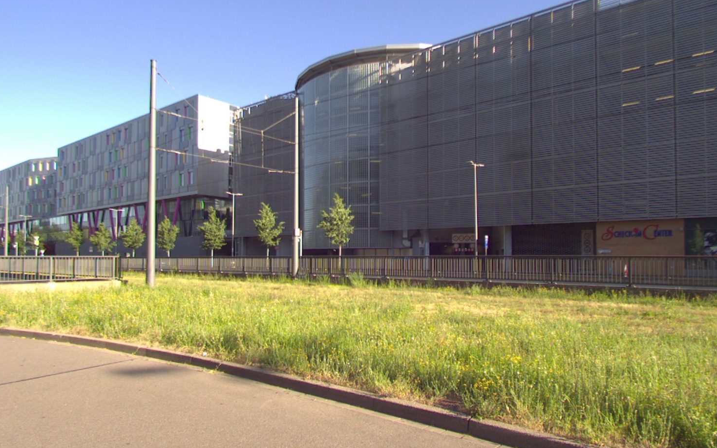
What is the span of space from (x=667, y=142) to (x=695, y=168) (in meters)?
2.70

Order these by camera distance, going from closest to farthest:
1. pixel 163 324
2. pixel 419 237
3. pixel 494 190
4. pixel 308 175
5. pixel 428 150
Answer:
pixel 163 324 → pixel 494 190 → pixel 428 150 → pixel 419 237 → pixel 308 175

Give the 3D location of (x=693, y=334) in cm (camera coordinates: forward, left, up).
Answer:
(886, -588, -190)

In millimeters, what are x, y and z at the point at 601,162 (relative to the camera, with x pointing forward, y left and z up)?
(41740, -20027, 4904)

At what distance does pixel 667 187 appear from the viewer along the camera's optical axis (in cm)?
3872

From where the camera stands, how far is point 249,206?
229 feet

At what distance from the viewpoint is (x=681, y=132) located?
126 ft

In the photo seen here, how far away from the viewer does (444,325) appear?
381 inches

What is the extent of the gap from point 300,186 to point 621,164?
37.5m

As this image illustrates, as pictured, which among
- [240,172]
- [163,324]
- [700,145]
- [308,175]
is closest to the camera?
[163,324]

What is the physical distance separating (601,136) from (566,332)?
38.9m

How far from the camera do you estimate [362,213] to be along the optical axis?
56.9m

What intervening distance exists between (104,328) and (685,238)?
41874mm

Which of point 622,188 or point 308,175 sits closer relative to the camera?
point 622,188

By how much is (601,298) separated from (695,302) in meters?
2.45

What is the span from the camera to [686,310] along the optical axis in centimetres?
1327

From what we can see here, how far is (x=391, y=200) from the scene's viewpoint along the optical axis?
2206 inches

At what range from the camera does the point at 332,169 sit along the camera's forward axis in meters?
59.0

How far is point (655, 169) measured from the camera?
1549 inches

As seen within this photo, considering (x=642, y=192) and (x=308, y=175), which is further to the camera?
(x=308, y=175)

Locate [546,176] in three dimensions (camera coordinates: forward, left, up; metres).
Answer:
(44.35, -16.56, 4.07)

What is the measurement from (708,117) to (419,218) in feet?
87.1
